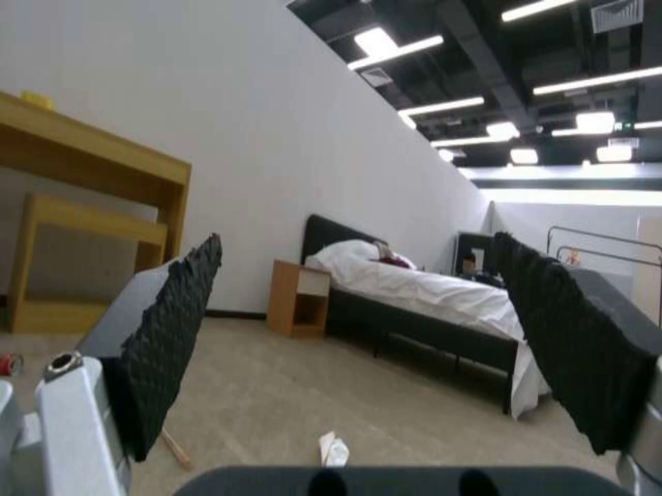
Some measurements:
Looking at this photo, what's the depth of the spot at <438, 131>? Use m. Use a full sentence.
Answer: In this image, the depth of the spot at <438, 131> is roughly 7.72m.
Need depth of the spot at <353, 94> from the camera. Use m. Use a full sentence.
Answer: The camera is separated from the spot at <353, 94> by 3.61m.
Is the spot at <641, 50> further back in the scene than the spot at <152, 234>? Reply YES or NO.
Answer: YES
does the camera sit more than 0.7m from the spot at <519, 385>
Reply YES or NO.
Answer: YES
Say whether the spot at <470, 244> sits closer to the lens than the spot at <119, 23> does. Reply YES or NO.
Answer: NO
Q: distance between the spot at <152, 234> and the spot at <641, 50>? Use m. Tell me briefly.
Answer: Straight-line distance, the spot at <152, 234> to the spot at <641, 50>: 6.38m.
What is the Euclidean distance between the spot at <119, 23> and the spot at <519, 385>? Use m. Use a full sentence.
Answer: The distance of the spot at <119, 23> from the spot at <519, 385> is about 2.87m.
